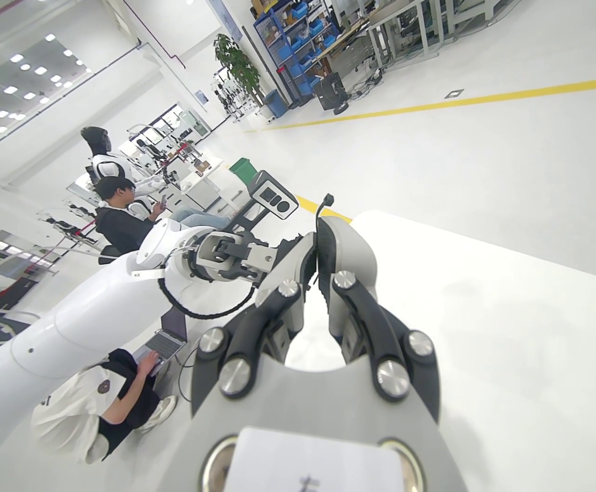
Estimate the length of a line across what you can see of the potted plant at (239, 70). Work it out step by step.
Physical size ~ 48.7 cm
Edges: (232, 76), (250, 61)
Size in pixels = sqrt((250 - 232)**2 + (76 - 61)**2) = 23 px
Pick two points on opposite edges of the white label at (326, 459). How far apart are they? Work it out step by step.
Physical size ~ 3.5 cm
Edges: (232, 459), (399, 459)
Size in pixels = 399 - 232 = 167 px
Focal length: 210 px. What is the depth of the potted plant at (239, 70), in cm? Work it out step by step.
Distance = focal length * physical size / size in pixels = 210 * 48.7 / 23 = 444.7 cm
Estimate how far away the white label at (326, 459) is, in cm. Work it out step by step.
Distance = focal length * physical size / size in pixels = 210 * 3.5 / 167 = 4.4 cm
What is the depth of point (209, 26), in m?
4.758
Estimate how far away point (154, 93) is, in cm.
490.6
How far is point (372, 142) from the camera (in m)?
2.210
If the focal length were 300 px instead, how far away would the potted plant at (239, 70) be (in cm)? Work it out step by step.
Distance = focal length * physical size / size in pixels = 300 * 48.7 / 23 = 635.2 cm
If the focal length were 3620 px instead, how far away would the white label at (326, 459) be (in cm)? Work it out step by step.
Distance = focal length * physical size / size in pixels = 3620 * 3.5 / 167 = 75.9 cm
